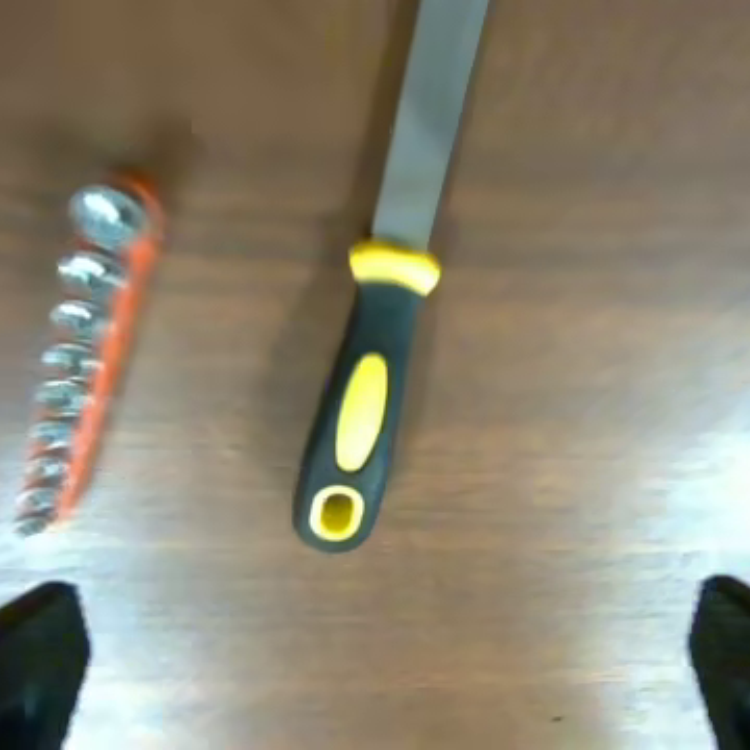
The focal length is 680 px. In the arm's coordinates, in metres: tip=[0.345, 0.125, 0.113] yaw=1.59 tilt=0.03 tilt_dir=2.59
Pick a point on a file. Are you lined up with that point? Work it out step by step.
File: at (373, 396)
Going straight down, the gripper lands at: (384, 335)
Error right in the picture: about -0.002 m
Error up in the picture: about -0.018 m
Picture right, in the arm's axes = (cos(yaw), sin(yaw)) = (cos(1.59), sin(1.59)) = (-0.019, 1.000)
Picture up, in the arm's axes = (-sin(yaw), cos(yaw)) = (-1.000, -0.019)
Move = error right * picture right + error up * picture up = -0.002 * (-0.019, 1.000) + (-0.018) * (-1.000, -0.019) = (0.018, -0.002) m
Goal = tip + move = (0.345, 0.125) + (0.018, -0.002) = (0.363, 0.123) m
Distance to move = sqrt(0.018^2 + (-0.002)^2) = 0.018 m
Lined up (within 0.02 m)? 0.018 < 0.02, so yes
